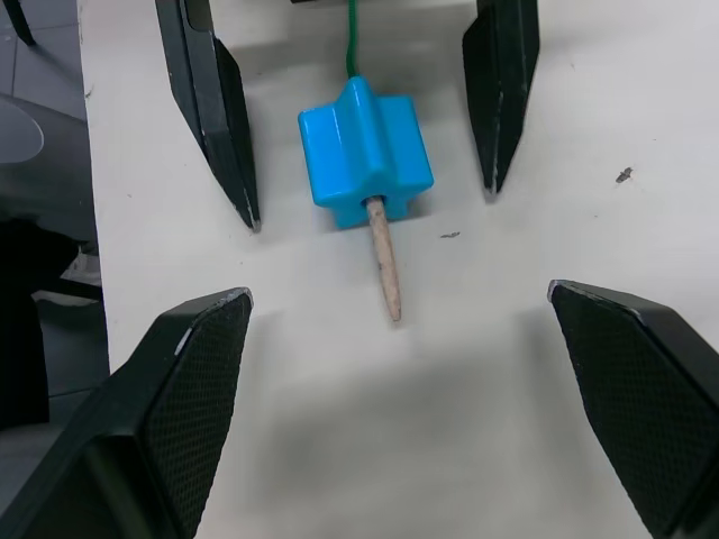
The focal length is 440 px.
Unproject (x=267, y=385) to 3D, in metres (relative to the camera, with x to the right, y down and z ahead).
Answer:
(-0.024, 0.031, 0.115)

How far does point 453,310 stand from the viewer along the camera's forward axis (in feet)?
0.404

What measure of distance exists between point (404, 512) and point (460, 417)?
26 mm

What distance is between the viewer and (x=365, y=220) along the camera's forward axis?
0.134 m

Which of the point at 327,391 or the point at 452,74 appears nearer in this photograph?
the point at 327,391

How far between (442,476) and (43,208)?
336mm

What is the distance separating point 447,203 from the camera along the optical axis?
13.6cm

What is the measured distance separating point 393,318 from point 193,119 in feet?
0.247

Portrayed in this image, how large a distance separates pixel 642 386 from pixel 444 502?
0.057 meters

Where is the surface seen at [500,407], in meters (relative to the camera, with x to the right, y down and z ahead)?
(0.037, 0.036, 0.113)

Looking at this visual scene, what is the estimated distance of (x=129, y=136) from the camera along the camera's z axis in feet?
0.477

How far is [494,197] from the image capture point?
0.137m

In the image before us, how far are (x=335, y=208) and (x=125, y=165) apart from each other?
7.4 centimetres

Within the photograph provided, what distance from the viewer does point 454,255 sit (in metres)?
0.129

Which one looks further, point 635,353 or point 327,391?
point 327,391

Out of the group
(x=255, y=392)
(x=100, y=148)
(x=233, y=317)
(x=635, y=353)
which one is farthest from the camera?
(x=100, y=148)

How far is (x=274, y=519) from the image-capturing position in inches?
4.03

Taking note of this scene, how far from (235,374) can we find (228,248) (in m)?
0.047

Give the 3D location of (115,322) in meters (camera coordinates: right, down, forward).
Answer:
(-0.068, 0.016, 0.122)

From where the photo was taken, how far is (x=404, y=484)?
10.7 cm

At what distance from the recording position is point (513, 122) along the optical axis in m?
0.123

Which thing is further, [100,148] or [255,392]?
[100,148]

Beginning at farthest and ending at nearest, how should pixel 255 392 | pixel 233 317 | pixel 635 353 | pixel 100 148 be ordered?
1. pixel 100 148
2. pixel 255 392
3. pixel 233 317
4. pixel 635 353
